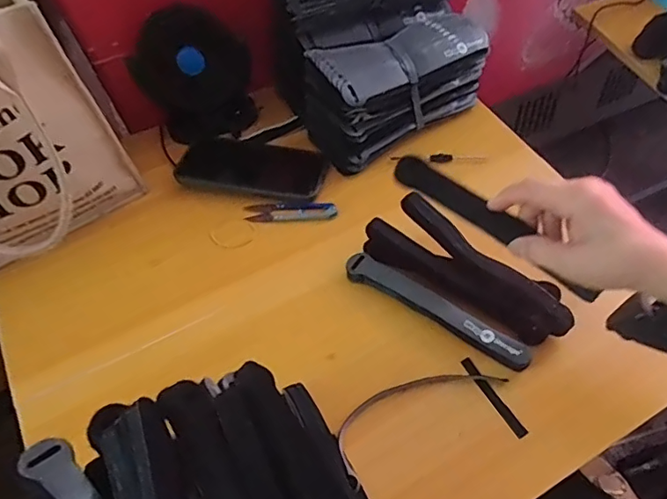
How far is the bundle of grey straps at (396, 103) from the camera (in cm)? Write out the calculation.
Edges: (302, 111), (489, 49)
Actual span ≈ 23.4 cm
Span in pixels = √((489 - 302)² + (111 - 49)²) = 197 px
Focal length ≈ 520 px
Distance from the camera = focal length · actual span / span in pixels = 520 · 23.4 / 197 = 61.8 cm
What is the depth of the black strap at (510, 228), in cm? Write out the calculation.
Edges: (397, 164), (601, 293)
Actual span ≈ 20.2 cm
Span in pixels = √((601 - 397)² + (293 - 164)²) = 241 px
Distance from the camera = focal length · actual span / span in pixels = 520 · 20.2 / 241 = 43.6 cm
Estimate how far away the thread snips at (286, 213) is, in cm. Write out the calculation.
Edges: (246, 216), (338, 212)
Actual span ≈ 10.2 cm
Span in pixels = √((338 - 246)² + (216 - 212)²) = 92 px
Distance from the camera = focal length · actual span / span in pixels = 520 · 10.2 / 92 = 57.7 cm
